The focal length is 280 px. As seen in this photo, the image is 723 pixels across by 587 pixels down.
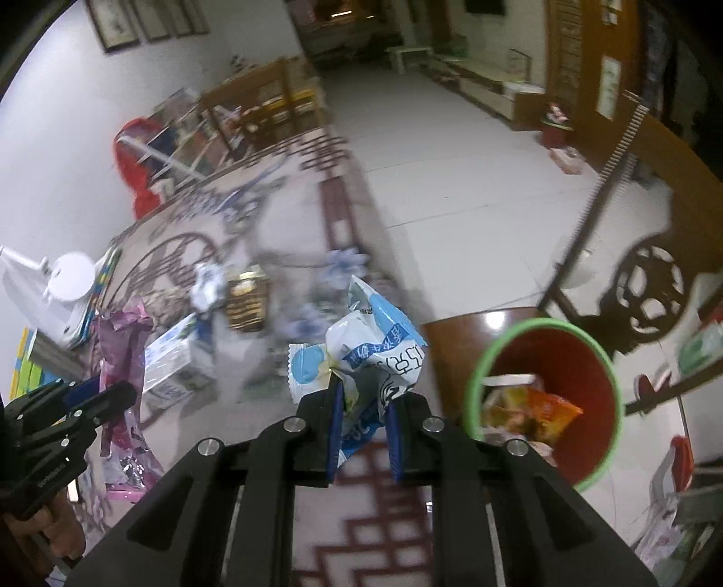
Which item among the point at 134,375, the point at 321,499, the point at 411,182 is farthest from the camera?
the point at 411,182

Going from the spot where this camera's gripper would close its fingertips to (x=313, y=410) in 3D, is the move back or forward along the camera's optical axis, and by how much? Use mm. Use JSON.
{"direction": "back", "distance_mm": 43}

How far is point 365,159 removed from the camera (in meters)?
1.799

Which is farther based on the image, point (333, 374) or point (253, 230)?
point (253, 230)

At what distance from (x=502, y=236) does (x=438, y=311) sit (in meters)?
0.545

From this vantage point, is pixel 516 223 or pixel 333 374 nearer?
pixel 333 374

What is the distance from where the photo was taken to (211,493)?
0.160ft

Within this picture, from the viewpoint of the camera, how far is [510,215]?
50.51 inches

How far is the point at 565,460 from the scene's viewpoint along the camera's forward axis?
29.9 cm

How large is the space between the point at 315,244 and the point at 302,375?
27.3cm

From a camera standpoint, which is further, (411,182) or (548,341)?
(411,182)

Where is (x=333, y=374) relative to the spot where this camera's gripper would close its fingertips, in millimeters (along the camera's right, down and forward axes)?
(-12, -9, -21)

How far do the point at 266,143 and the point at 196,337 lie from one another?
3.536ft

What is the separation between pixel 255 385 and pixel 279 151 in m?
0.558

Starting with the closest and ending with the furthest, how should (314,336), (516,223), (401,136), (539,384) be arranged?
(314,336), (539,384), (516,223), (401,136)

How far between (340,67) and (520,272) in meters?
5.425

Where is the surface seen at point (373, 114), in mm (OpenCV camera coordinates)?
(119, -1844, 2252)

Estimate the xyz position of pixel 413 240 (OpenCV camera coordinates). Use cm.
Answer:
(25.3, -30.9, 131.5)

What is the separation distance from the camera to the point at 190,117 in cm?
110.7

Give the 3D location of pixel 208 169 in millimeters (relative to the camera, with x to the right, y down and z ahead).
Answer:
(-759, -668, 1108)

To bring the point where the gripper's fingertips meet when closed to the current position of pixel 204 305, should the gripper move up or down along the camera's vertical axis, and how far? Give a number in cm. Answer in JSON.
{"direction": "up", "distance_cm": 3.5}

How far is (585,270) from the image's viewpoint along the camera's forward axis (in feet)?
1.616

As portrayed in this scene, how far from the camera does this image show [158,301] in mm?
326

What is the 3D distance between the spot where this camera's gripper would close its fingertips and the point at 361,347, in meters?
0.035

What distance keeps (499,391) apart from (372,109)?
2.893 metres

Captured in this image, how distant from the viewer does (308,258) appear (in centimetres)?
37.0

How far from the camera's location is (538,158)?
1501mm
